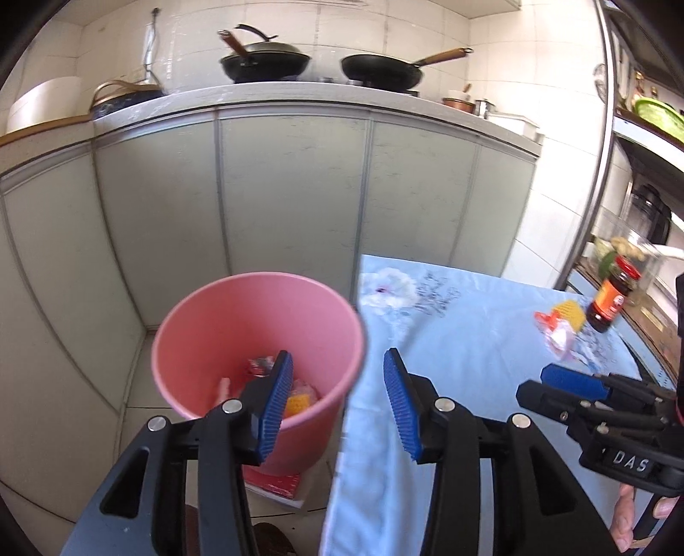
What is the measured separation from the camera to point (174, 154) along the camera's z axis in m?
0.51

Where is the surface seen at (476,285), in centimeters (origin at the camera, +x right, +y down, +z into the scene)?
(20.4, -0.7, 36.1)

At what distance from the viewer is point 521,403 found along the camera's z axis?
12.6 cm

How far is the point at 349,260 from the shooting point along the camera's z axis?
33.37 inches

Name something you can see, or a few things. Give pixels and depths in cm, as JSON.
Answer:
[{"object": "tabletop", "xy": [470, 342], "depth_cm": 28.0}, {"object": "red-and-white wrapper", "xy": [555, 336], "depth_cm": 25.3}, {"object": "pink bin", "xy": [256, 342], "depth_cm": 38.1}]

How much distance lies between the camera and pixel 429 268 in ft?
1.25

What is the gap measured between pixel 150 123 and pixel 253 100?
0.28 m

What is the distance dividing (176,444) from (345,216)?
0.74m

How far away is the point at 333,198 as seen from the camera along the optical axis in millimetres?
711

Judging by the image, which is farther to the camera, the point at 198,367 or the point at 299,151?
the point at 299,151

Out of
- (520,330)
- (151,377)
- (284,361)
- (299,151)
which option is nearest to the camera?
(284,361)

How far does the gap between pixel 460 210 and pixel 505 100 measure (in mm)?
711

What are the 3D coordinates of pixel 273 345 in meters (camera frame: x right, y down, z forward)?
(-0.103, 0.086, 0.394)

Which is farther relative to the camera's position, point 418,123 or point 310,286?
point 418,123

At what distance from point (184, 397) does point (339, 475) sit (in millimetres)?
183

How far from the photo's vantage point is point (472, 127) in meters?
0.65

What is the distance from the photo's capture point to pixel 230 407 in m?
0.07

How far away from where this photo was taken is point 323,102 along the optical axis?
1.774ft
